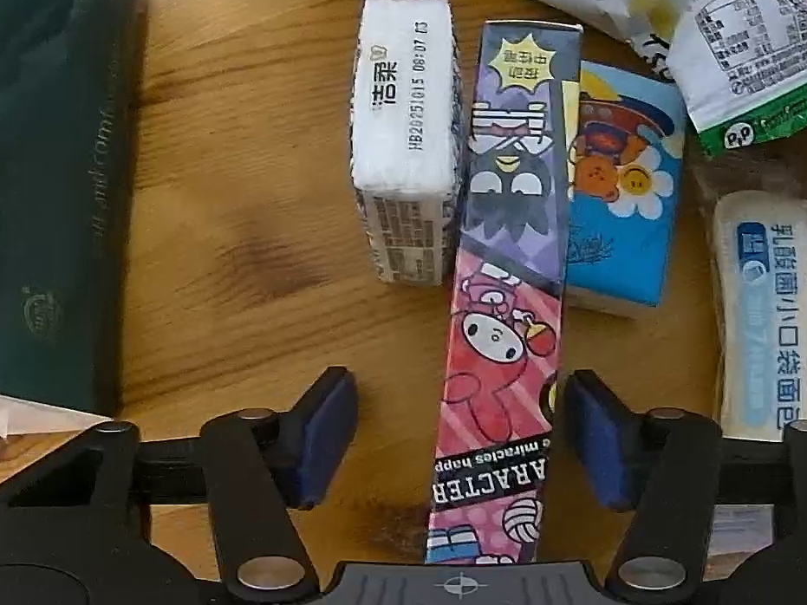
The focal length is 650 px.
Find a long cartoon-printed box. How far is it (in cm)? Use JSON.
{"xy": [508, 287], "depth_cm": 12.3}
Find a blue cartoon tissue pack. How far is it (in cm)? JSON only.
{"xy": [625, 183], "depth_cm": 14.6}
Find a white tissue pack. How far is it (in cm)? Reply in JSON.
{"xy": [400, 130], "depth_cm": 11.7}
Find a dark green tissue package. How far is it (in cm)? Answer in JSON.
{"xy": [5, 201], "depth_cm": 13.1}
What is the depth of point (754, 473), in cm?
8.9
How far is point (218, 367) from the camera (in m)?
0.162
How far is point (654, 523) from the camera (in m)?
0.071
